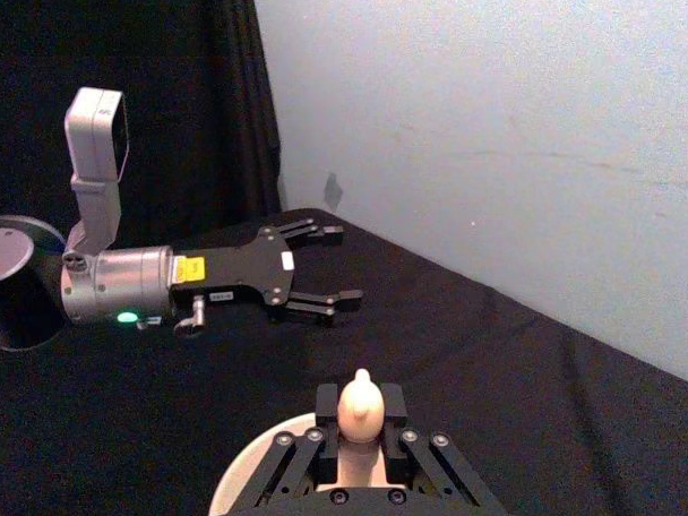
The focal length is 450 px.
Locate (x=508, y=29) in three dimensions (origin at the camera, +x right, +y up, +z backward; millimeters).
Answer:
(165, 229, -444)

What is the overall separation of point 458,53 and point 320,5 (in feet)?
0.975

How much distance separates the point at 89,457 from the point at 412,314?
13.54 inches

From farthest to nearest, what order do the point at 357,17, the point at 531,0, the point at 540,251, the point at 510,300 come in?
the point at 357,17, the point at 510,300, the point at 540,251, the point at 531,0

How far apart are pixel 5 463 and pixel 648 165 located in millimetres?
586

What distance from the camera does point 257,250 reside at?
14.65 inches

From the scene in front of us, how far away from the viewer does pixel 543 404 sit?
38.0 centimetres

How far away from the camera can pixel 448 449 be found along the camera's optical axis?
0.129 metres

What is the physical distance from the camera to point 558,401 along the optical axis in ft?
1.257

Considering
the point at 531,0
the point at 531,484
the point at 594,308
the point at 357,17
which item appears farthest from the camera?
the point at 357,17

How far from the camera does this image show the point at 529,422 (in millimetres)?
365

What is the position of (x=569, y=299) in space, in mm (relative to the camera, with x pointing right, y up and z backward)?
(241, -44, -478)

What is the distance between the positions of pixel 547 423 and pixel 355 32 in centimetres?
55.8

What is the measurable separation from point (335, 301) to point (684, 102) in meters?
0.309

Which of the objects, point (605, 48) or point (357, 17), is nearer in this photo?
point (605, 48)

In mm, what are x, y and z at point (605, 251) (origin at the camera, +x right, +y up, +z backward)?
(252, 6, -429)

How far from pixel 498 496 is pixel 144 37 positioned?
90.4 centimetres

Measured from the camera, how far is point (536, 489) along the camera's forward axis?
312mm

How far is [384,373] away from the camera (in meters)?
0.432

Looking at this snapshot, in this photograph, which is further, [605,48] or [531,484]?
[605,48]

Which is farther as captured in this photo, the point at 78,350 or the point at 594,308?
the point at 78,350

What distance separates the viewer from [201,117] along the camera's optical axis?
36.15 inches

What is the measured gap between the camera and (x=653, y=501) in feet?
0.980
